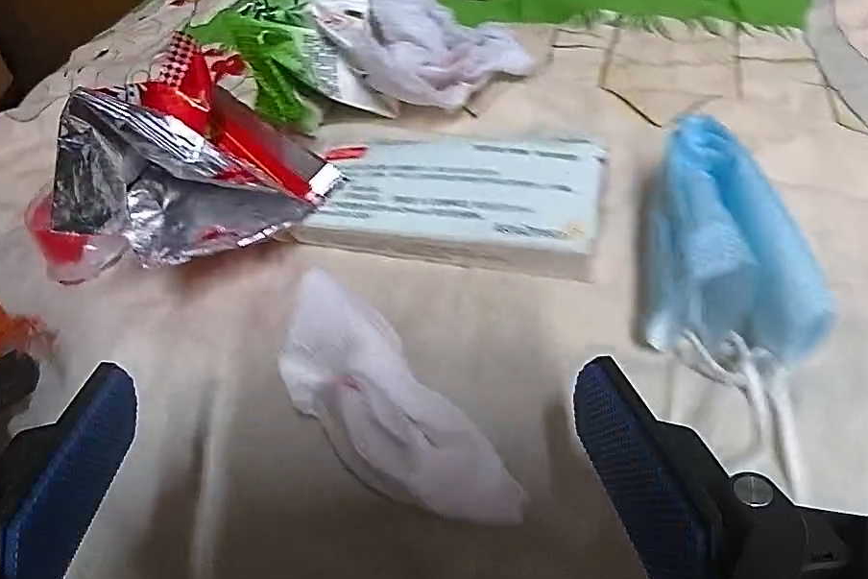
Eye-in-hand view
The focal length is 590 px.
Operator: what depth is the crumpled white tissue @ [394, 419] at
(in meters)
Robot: 0.145 m.
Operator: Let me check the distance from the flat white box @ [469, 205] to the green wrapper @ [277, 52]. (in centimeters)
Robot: Looks like 10.5 cm.
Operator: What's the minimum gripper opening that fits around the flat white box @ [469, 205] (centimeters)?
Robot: It's about 4.1 cm across.
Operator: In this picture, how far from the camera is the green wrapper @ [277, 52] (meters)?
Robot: 0.228 m.
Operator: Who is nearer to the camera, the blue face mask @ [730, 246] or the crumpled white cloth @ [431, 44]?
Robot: Looks like the blue face mask.
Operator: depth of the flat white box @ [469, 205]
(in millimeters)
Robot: Depth: 171 mm.
